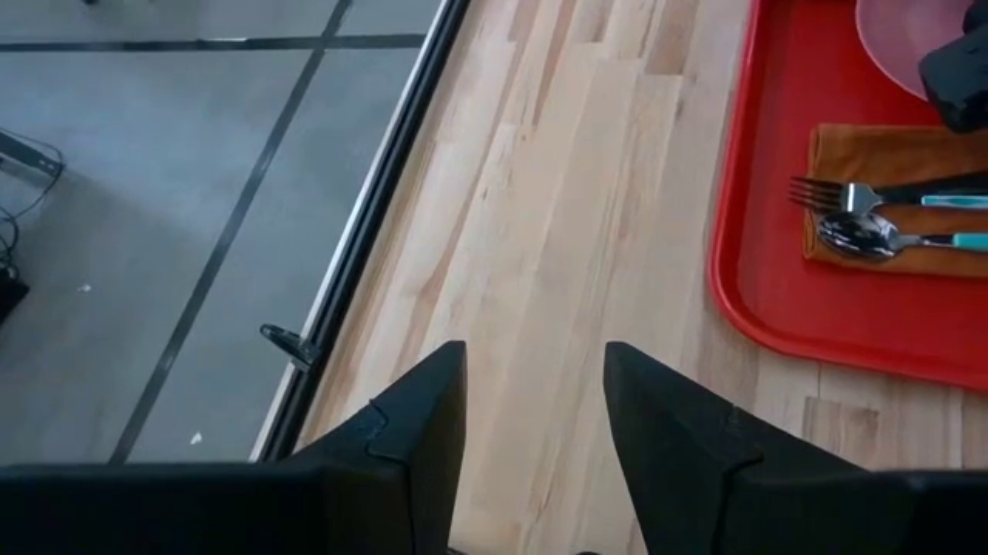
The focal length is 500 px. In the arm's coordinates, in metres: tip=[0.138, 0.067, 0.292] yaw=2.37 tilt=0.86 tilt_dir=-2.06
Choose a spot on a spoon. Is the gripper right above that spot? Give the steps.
Spoon: at (865, 236)
Where the gripper would land: (640, 483)
Error right in the picture ≈ 0.186 m
Error up in the picture ≈ 0.164 m
Picture right, in the arm's axes = (cos(yaw), sin(yaw)) = (cos(2.37), sin(2.37)) = (-0.717, 0.697)
Picture up, in the arm's axes = (-sin(yaw), cos(yaw)) = (-0.697, -0.717)
Move = error right × picture right + error up × picture up = 0.186 × (-0.717, 0.697) + 0.164 × (-0.697, -0.717) = (-0.248, 0.012) m
Target = tip + move = (0.138, 0.067) + (-0.248, 0.012) = (-0.110, 0.079) m
Distance to move = √((-0.248)² + 0.012²) = 0.248 m
Lined up (within 0.02 m)? 0.248 ≥ 0.02, so no
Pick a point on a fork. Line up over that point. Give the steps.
Fork: at (849, 191)
Where the gripper would land: (640, 483)
Error right in the picture ≈ 0.185 m
Error up in the picture ≈ 0.202 m
Picture right, in the arm's axes = (cos(yaw), sin(yaw)) = (cos(2.37), sin(2.37)) = (-0.717, 0.697)
Picture up, in the arm's axes = (-sin(yaw), cos(yaw)) = (-0.697, -0.717)
Move = error right × picture right + error up × picture up = 0.185 × (-0.717, 0.697) + 0.202 × (-0.697, -0.717) = (-0.273, -0.016) m
Target = tip + move = (0.138, 0.067) + (-0.273, -0.016) = (-0.135, 0.051) m
Distance to move = √((-0.273)² + (-0.016)²) = 0.273 m
Already lined up (within 0.02 m)? 0.273 ≥ 0.02, so no
